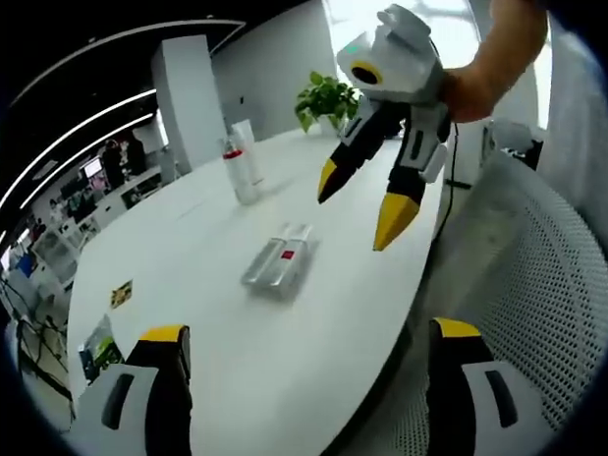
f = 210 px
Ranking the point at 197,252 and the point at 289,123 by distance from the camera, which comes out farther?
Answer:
point at 289,123
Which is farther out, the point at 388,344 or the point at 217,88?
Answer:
point at 217,88
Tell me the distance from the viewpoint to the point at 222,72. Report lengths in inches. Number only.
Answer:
107.1
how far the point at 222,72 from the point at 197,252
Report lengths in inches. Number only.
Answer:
152.6
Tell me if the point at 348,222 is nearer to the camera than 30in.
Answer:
yes
